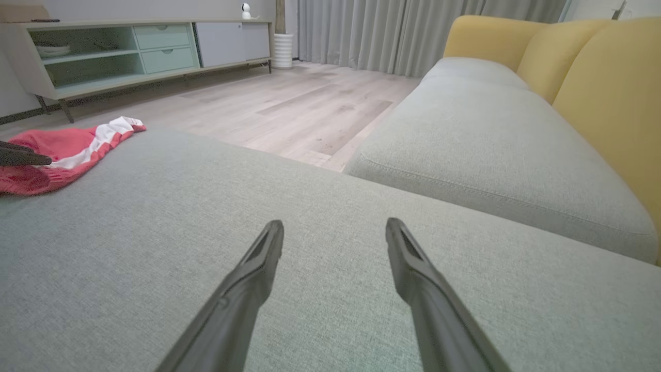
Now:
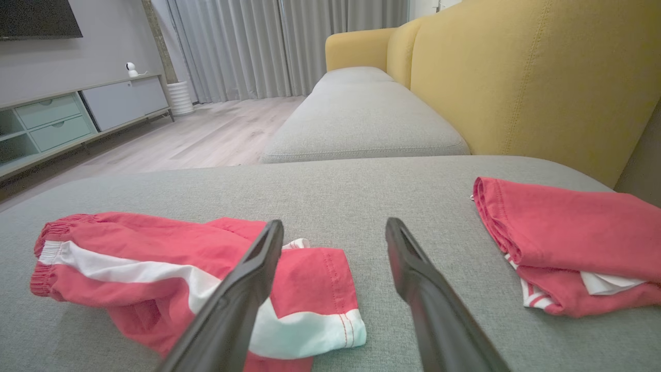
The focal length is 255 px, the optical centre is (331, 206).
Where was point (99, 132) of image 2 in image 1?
[201, 67]
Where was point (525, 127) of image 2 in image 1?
out of view
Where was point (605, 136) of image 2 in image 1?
out of view
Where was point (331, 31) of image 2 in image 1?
[462, 11]
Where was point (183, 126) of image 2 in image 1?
[277, 81]
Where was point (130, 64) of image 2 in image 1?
[246, 5]
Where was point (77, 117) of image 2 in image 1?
[185, 47]
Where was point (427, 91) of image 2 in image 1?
[587, 122]
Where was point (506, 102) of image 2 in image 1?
out of view
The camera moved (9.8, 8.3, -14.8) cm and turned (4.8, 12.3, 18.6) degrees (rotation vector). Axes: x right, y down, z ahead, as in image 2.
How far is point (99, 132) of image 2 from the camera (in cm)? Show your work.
Match in image 1: (201, 67)
Lens distortion: too large to triangulate
Depth by eye ≈ 199.6 cm
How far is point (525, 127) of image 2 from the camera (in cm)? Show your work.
Match in image 1: out of view, so can't triangulate
Depth by eye ≈ 51.8 cm
